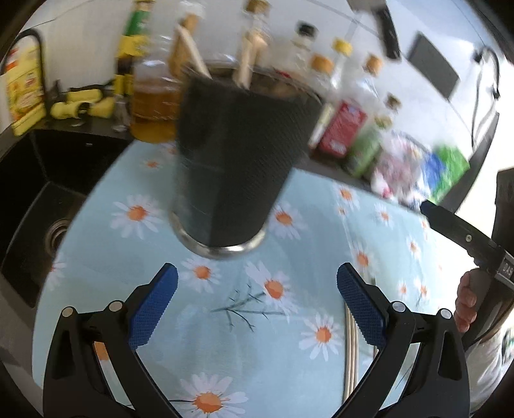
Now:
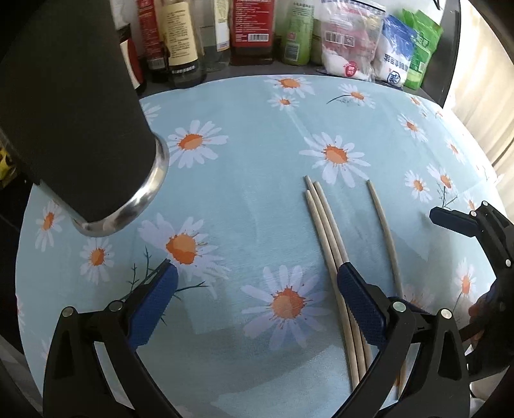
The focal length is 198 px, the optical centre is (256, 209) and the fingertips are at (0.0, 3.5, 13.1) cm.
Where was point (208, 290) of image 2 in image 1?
[285, 317]
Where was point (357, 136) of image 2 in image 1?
[377, 248]
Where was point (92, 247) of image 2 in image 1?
[197, 263]
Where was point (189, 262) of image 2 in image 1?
[277, 298]
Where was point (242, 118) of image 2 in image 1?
[316, 214]
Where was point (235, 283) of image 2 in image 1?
[301, 317]
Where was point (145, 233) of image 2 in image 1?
[249, 271]
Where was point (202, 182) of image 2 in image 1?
[290, 251]
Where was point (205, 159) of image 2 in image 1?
[293, 237]
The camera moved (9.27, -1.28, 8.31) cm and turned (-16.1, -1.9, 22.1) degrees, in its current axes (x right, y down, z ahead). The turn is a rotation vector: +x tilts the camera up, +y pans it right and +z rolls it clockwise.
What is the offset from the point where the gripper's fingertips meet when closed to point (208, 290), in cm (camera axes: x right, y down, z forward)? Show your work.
Same point in image 1: (285, 317)
Lens distortion: too large to triangulate
Depth by eye ≈ 11.0 cm
Right of the camera ≈ -2.9 cm
Down from the camera ≈ 4.9 cm
Offset = (right, down, depth) − fingertips = (-2.9, 4.9, 11.0) − (0.0, 3.5, 13.1) = (-2.9, 1.4, -2.1) cm
Between the fingers? maybe
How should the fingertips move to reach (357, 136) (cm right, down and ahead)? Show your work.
Same point in image 1: (377, 248)
Lens distortion: too large to triangulate
Depth by eye ≈ 18.3 cm
Right of the camera ≈ 10.8 cm
Down from the camera ≈ -7.8 cm
Offset = (right, down, depth) − fingertips = (10.8, -7.8, 18.3) − (0.0, 3.5, 13.1) = (10.8, -11.3, 5.2) cm
Between the fingers? no
